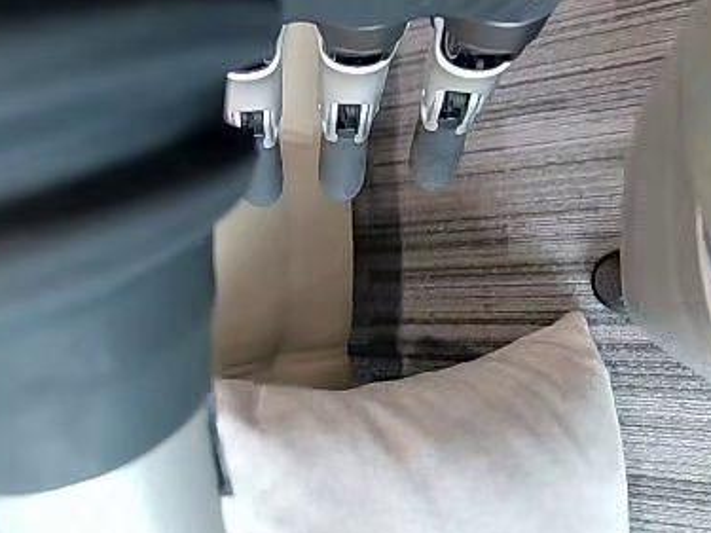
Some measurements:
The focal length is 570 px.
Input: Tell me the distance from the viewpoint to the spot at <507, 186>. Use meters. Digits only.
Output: 0.553
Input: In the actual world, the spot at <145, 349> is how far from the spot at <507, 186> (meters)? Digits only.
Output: 0.526
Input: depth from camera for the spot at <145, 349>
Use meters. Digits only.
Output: 0.061
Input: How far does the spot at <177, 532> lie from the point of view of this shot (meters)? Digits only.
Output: 0.071
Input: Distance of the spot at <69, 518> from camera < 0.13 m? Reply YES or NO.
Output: YES
